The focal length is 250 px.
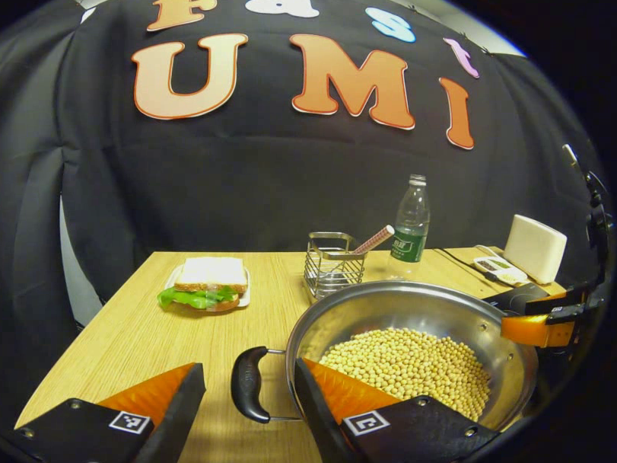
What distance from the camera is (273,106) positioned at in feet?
1.784

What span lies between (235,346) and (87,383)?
187 millimetres

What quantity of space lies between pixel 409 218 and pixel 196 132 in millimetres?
533

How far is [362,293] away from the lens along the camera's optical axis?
0.279 metres

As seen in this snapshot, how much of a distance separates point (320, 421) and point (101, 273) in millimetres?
809

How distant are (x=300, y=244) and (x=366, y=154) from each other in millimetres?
349

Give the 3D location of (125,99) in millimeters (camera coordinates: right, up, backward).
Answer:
(-460, 438, -435)

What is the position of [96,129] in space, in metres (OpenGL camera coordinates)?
(-0.565, 0.357, -0.434)

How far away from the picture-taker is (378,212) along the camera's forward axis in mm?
714

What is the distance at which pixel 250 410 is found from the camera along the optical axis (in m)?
0.105

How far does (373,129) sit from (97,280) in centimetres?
99.7

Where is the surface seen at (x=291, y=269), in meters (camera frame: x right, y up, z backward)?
(-0.033, -0.089, -0.503)

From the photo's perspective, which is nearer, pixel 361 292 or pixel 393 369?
pixel 393 369

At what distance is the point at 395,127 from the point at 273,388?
0.749 meters

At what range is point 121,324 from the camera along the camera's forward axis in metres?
0.232

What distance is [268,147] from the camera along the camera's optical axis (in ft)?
1.919

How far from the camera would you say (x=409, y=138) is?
0.658 m

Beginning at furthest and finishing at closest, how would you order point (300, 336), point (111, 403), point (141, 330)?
point (141, 330) > point (300, 336) > point (111, 403)

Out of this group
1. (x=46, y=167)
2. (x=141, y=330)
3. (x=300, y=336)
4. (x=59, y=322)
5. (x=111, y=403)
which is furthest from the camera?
(x=59, y=322)

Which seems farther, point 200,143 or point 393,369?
point 200,143

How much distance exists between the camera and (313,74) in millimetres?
529

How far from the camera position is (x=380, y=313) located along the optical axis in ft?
0.944

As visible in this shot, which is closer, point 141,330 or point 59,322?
point 141,330
